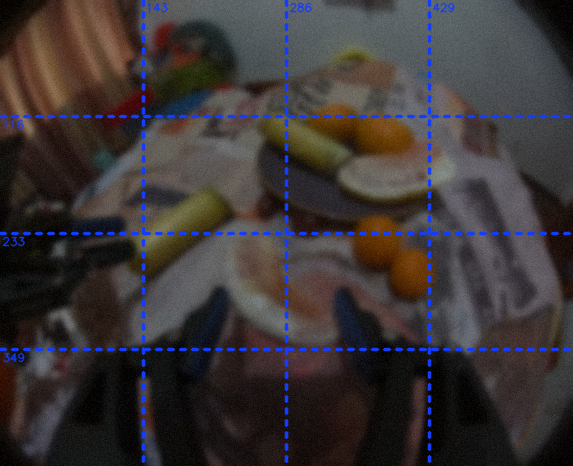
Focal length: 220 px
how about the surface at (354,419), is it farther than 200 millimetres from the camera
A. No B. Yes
A
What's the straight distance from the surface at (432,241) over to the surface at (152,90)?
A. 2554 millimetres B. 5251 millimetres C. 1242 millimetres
C
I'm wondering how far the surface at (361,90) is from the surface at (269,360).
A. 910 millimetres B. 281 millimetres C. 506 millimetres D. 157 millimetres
C
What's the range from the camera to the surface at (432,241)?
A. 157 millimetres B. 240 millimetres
A
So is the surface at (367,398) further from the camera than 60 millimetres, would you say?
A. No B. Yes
B
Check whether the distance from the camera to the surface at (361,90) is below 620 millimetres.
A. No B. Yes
B
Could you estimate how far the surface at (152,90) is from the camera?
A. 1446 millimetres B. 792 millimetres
B
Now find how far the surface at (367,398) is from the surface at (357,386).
11 millimetres
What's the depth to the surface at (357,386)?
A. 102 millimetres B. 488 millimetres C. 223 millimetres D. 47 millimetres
A
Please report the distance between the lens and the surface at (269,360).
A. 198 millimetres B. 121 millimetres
B
